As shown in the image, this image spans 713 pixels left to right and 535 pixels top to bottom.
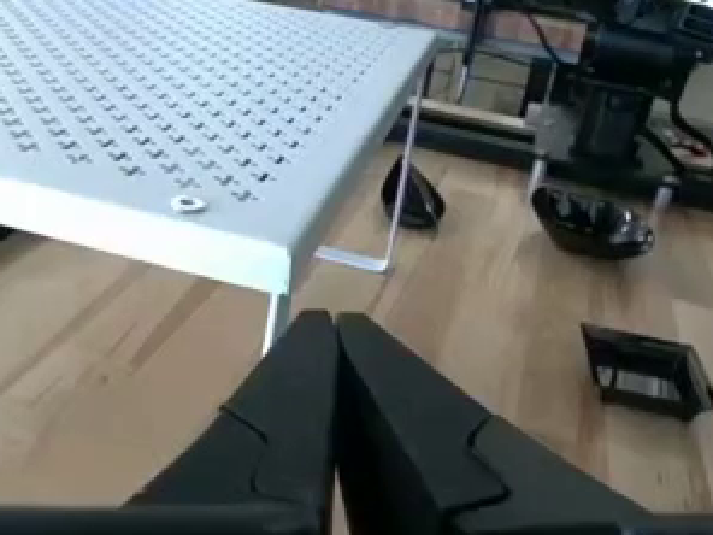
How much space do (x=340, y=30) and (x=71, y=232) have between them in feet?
0.882

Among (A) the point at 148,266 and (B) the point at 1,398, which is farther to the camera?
(A) the point at 148,266

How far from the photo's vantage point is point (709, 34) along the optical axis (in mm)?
523

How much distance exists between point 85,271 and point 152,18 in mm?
160

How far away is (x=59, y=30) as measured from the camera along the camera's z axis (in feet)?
1.079

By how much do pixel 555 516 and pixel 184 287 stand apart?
0.417m

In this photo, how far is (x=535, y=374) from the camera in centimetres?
44.6

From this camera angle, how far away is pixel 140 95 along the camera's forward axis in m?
0.269

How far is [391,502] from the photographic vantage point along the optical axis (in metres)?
0.077

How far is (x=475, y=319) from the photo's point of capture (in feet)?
1.605

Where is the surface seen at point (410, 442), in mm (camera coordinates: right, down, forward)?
(5, 15, 71)

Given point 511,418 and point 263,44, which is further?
point 511,418

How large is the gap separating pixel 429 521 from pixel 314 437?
0.012 metres

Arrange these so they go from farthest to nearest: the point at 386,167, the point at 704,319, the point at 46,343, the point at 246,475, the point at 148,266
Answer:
the point at 386,167 → the point at 704,319 → the point at 148,266 → the point at 46,343 → the point at 246,475

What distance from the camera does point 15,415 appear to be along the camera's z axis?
341mm

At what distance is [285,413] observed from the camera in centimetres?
7.4

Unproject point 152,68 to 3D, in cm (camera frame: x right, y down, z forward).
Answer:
(-8.1, -7.9, 30.0)

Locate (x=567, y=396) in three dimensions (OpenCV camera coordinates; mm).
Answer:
(110, 68, 433)

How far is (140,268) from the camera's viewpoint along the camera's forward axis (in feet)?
1.541

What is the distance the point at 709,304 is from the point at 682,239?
0.350 ft

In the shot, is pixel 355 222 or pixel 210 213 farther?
pixel 355 222

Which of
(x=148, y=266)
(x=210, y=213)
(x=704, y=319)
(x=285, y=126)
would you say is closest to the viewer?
(x=210, y=213)
